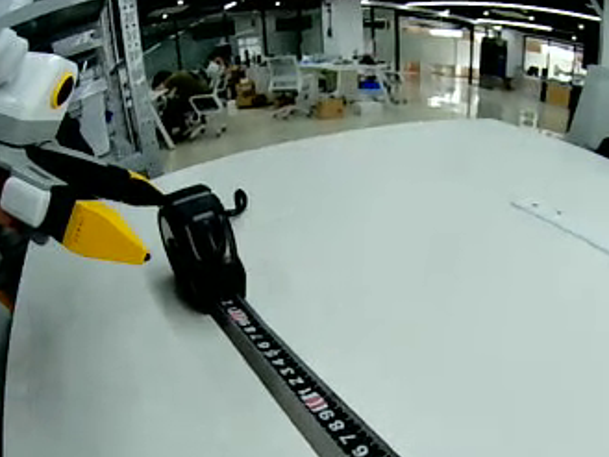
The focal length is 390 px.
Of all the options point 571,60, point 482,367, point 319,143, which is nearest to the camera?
point 482,367

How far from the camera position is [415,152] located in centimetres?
64.3

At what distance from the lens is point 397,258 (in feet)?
1.100

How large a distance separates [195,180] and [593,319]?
0.539 metres

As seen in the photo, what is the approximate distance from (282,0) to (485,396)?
20.321 ft

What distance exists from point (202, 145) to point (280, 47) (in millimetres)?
2857

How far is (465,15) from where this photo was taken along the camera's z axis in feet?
17.028

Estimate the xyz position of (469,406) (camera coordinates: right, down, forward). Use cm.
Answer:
(9.3, 9.6, 18.9)

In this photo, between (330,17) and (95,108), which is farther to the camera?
(330,17)

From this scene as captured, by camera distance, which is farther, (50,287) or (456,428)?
(50,287)

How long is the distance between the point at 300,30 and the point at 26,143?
5.933 meters

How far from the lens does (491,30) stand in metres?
4.970

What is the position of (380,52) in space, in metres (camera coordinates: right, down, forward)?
(1.045, -2.648, 5.310)

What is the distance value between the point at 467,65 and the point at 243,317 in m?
6.063

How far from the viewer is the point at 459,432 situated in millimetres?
174

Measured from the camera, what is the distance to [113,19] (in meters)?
1.209

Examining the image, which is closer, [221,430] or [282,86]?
[221,430]

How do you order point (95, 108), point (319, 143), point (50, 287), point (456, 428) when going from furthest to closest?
point (95, 108)
point (319, 143)
point (50, 287)
point (456, 428)

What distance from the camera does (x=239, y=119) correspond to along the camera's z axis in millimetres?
4281

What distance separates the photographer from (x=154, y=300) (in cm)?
30.2

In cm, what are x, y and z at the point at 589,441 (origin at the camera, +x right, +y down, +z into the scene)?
(16.3, 11.0, 15.3)

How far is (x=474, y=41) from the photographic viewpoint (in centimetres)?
505.9

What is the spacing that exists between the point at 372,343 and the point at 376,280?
73 mm
